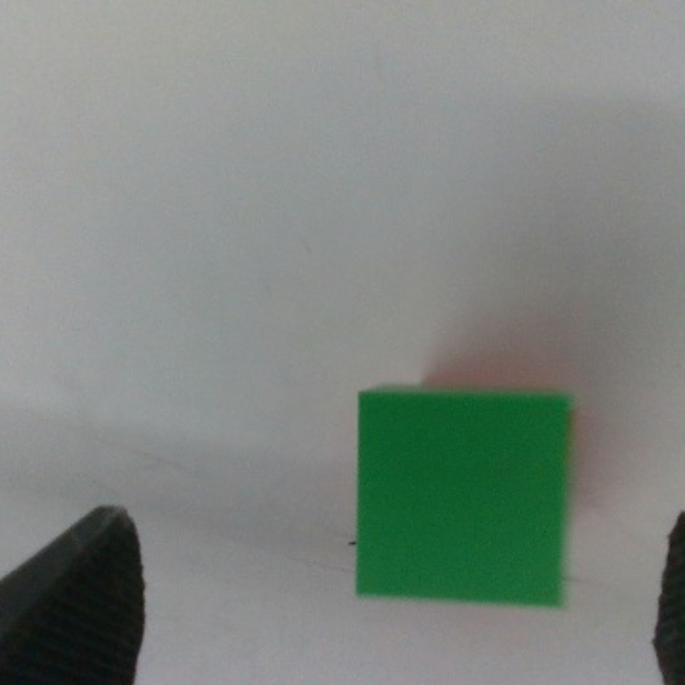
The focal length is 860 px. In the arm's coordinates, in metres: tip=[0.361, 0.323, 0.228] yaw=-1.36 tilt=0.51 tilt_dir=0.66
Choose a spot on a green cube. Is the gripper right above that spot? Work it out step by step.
Green cube: at (463, 493)
Where the gripper would land: (475, 507)
Error right in the image ~ -0.003 m
Error up in the image ~ 0.003 m
Image right, in the arm's axes = (cos(yaw), sin(yaw)) = (cos(-1.36), sin(-1.36)) = (0.209, -0.978)
Image up, in the arm's axes = (-sin(yaw), cos(yaw)) = (0.978, 0.209)
Move = error right * image right + error up * image up = -0.003 * (0.209, -0.978) + 0.003 * (0.978, 0.209) = (0.002, 0.004) m
Goal = tip + move = (0.361, 0.323) + (0.002, 0.004) = (0.363, 0.327) m
Distance to move = sqrt(0.002**2 + 0.004**2) = 0.004 m
Lined up (within 0.02 m)? 0.004 < 0.02, so yes
